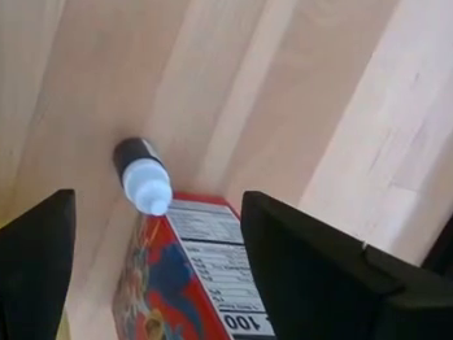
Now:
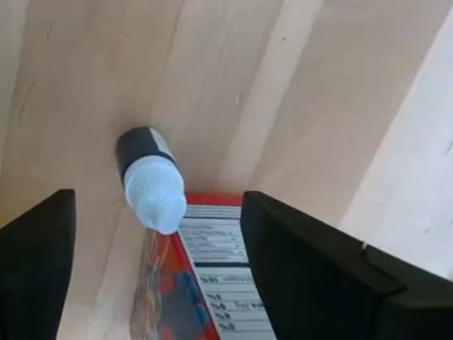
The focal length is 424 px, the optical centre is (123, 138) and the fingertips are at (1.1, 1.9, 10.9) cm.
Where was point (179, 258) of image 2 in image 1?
[168, 234]
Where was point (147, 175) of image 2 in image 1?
[142, 173]
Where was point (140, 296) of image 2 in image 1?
[126, 277]
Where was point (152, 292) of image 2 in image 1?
[139, 268]
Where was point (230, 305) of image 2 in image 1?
[208, 266]
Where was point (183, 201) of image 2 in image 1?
[170, 194]
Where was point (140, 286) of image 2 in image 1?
[126, 268]
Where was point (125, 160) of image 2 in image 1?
[123, 161]
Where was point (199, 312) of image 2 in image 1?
[185, 269]
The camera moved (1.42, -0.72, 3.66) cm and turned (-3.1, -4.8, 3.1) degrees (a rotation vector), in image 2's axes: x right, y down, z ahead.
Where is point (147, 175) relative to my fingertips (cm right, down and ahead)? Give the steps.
In image 1: (142, 173)
Lens distortion: small
Corrected for the turn = (142, 173) rotated by (3.1, 4.8, -3.1) degrees = (179, 148)
Parallax in x = 179 - 147 = 32 px
Pixels from centre = 179 - 123 = 56 px
Depth = (focal length * move right - pixels from centre * move ahead) / parallax = (424 * 1.42 - 56 * 3.66) / 32 = (602.08 - 204.96) / 32 = 397.12 / 32 = 12.4 cm
Right of the camera = (x - centre x) * depth / focal length = (147 - 123) * 12.4 / 424 = 0.7 cm
Down from the camera = (y - centre y) * depth / focal length = (175 - 138) * 12.4 / 424 = 1.1 cm
Offset = (right, down, depth) - fingertips = (0.7, 1.1, 12.4) - (1.1, 1.9, 10.9) = (-0.4, -0.8, 1.5) cm
If I closed now, would that point be between the fingertips? no
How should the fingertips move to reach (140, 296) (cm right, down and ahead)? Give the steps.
In image 1: (126, 277)
Lens distortion: small
Corrected for the turn = (126, 277) rotated by (3.1, 4.8, -3.1) degrees = (168, 251)
Parallax in y = 251 - 296 = -45 px
Pixels from centre = 251 - 138 = 113 px
Depth = (focal length * move down - pixels from centre * move ahead) / parallax = (424 * (-0.72) - 113 * 3.66) / (-45) = (-305.28 - 413.58) / (-45) = -718.86 / (-45) = 16.0 cm
Right of the camera = (x - centre x) * depth / focal length = (140 - 123) * 16.0 / 424 = 0.6 cm
Down from the camera = (y - centre y) * depth / focal length = (296 - 138) * 16.0 / 424 = 6.0 cm
Offset = (right, down, depth) - fingertips = (0.6, 6.0, 16.0) - (1.1, 1.9, 10.9) = (-0.5, 4.1, 5.1) cm
If I closed now, would that point be between the fingertips? no
